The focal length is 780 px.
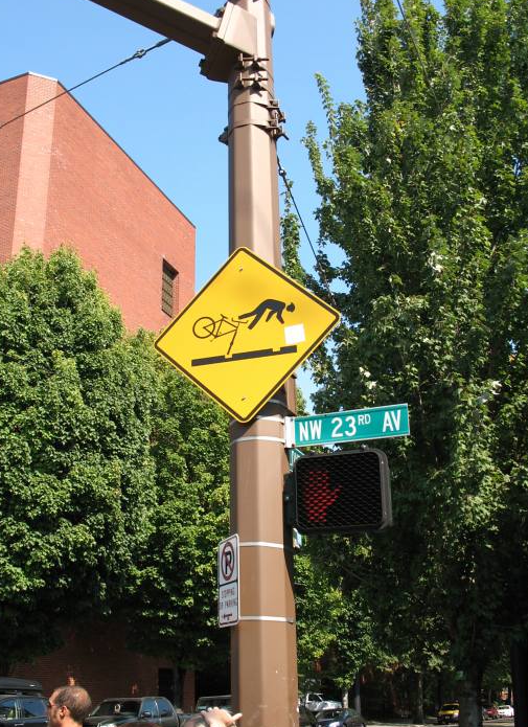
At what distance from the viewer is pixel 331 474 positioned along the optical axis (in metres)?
4.10

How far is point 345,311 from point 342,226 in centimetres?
144

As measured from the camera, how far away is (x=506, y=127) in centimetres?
1273

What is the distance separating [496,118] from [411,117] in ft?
5.17

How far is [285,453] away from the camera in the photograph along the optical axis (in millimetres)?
4261

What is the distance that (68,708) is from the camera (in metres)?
4.03

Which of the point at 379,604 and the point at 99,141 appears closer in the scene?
the point at 379,604

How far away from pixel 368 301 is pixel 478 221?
2084 mm

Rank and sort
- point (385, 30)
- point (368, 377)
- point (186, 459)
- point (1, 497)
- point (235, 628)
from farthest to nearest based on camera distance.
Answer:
point (186, 459) → point (1, 497) → point (385, 30) → point (368, 377) → point (235, 628)

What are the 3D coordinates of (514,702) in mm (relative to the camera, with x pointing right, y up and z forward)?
(4694, -6337, 14510)

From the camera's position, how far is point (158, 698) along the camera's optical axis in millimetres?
21558

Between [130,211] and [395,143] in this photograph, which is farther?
[130,211]

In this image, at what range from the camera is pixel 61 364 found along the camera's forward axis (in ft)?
65.7

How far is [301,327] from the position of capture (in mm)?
4320

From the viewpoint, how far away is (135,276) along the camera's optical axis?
34.3 metres

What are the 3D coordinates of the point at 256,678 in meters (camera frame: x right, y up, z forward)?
(-0.03, -1.45, 3.57)

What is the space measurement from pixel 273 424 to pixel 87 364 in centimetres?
1771

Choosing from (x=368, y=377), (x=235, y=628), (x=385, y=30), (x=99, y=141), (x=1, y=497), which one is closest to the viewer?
(x=235, y=628)

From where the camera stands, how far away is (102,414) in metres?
20.6

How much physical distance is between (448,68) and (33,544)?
1359 centimetres

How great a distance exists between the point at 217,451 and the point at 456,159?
17312mm

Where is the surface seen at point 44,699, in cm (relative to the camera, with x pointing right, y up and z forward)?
(-473, -724, 1675)

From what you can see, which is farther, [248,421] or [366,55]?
[366,55]
